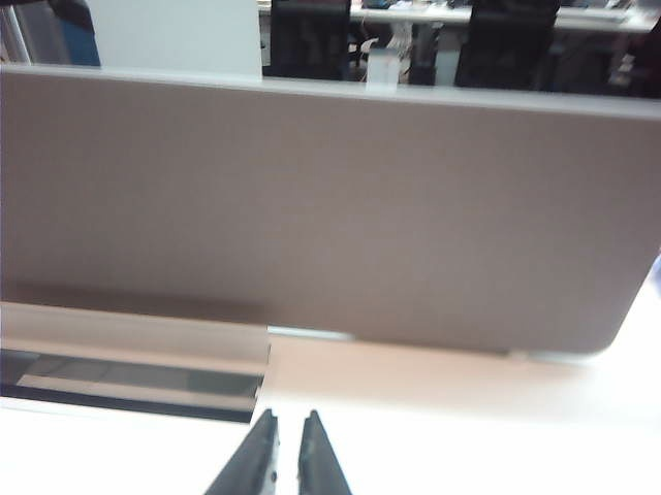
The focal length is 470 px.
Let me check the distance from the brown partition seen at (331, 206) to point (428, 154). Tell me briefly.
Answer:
The Euclidean distance from the brown partition seen at (331, 206) to point (428, 154) measures 11.6 centimetres.
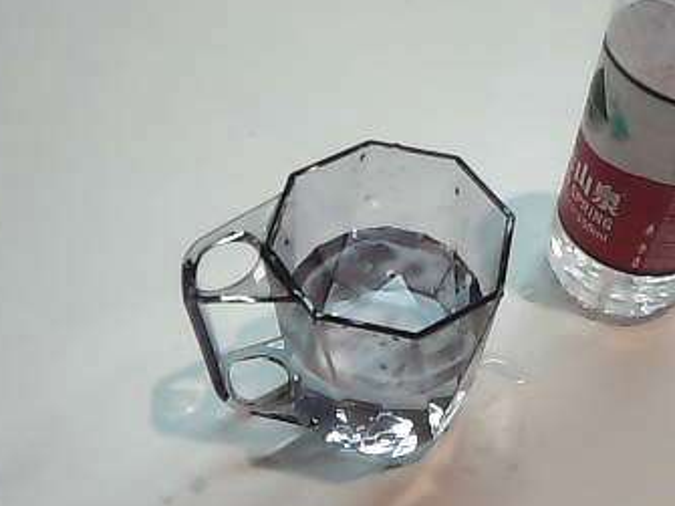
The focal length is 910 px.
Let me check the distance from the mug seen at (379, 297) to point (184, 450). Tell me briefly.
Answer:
The Euclidean distance from the mug seen at (379, 297) to point (184, 450) measures 9.5 centimetres.
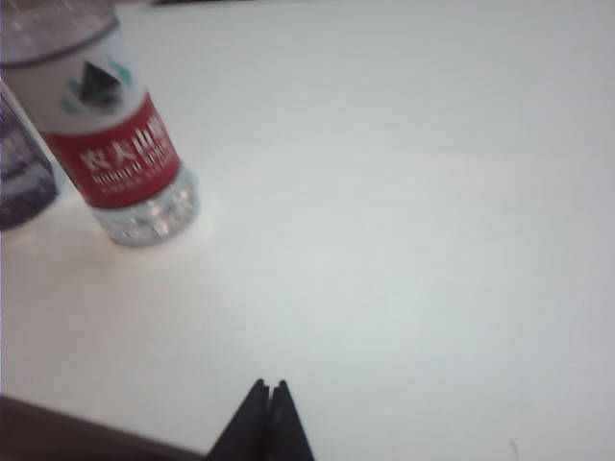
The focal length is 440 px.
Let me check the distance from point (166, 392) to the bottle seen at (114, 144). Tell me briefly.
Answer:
The Euclidean distance from point (166, 392) to the bottle seen at (114, 144) measures 12.7 centimetres.
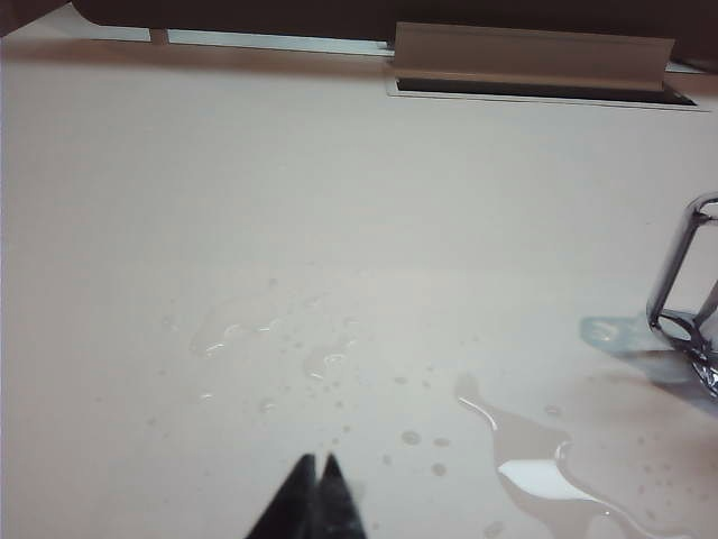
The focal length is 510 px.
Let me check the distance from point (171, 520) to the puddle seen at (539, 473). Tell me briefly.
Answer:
The Euclidean distance from point (171, 520) to the puddle seen at (539, 473) measures 15.7 centimetres.
